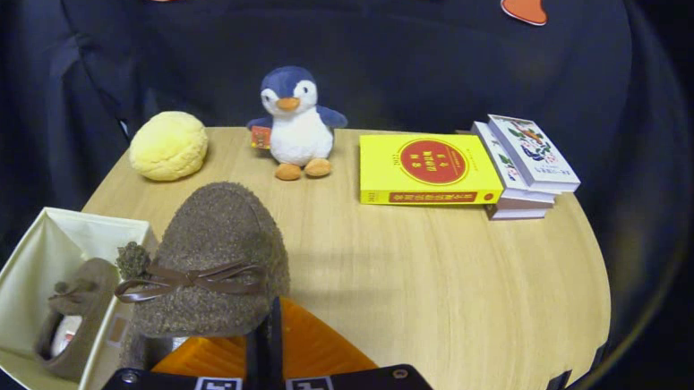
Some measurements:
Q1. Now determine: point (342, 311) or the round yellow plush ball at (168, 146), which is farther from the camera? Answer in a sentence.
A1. Between point (342, 311) and the round yellow plush ball at (168, 146), the more distant from the lens is the round yellow plush ball at (168, 146).

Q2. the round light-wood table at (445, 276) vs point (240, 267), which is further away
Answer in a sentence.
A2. Between the round light-wood table at (445, 276) and point (240, 267), the greater distance from the camera belongs to the round light-wood table at (445, 276).

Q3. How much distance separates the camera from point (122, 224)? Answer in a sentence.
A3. Looking through the camera, point (122, 224) is about 25.4 cm away.

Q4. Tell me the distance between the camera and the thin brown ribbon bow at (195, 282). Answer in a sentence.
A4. From the viewpoint of this photo, the thin brown ribbon bow at (195, 282) is 11.2 cm away.

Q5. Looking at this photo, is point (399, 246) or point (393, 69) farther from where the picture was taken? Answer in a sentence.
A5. Out of point (399, 246) and point (393, 69), the one further from the camera is point (393, 69).

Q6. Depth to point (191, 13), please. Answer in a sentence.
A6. From the lens, point (191, 13) is about 51.4 cm away.

